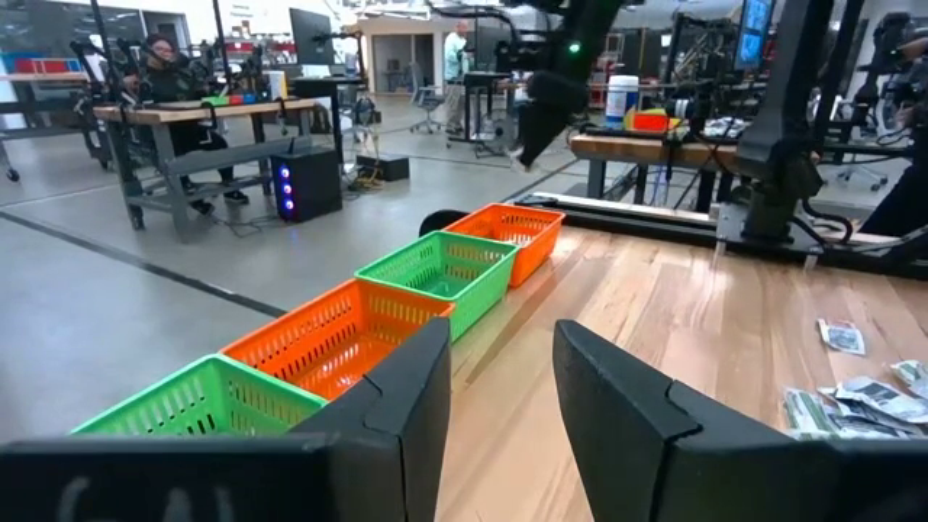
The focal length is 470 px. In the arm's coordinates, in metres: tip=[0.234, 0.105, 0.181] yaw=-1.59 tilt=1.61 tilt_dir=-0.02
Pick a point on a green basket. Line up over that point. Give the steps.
Green basket: pixel (218, 399)
Where the gripper would land: below the image
Gap right in the image ≈ -0.181 m
Gap up in the image ≈ 0.179 m
Image right, in the arm's axes = (cos(yaw), sin(yaw)) = (cos(-1.59), sin(-1.59)) = (-0.019, -1.000)
Image up, in the arm's axes = (-sin(yaw), cos(yaw)) = (1.000, -0.019)
Move = gap right * image right + gap up * image up = -0.181 * (-0.019, -1.000) + 0.179 * (1.000, -0.019) = (0.182, 0.178) m
New position = tip + move = (0.234, 0.105) + (0.182, 0.178) = (0.416, 0.283) m
Length of the move = sqrt(0.182^2 + 0.178^2) = 0.255 m
Lined up before the move (within 0.02 m)? 0.255 >= 0.02, so no
